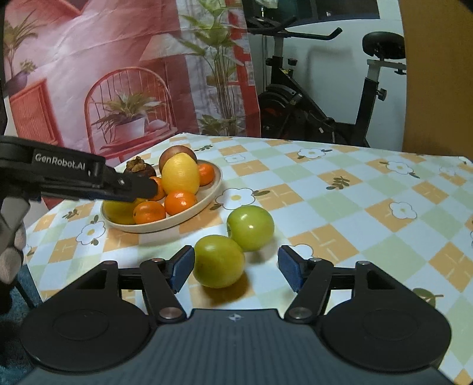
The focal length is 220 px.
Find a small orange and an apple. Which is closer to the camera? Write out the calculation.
Small orange: pixel (178, 201), depth ≈ 26.5 cm
Apple: pixel (250, 225), depth ≈ 20.2 cm
Depths: 20.2 < 26.5
Answer: apple
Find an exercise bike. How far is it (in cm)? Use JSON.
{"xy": [289, 112], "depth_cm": 114.4}
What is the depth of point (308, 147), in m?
0.45
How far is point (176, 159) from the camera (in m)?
0.30
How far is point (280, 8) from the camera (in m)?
1.23
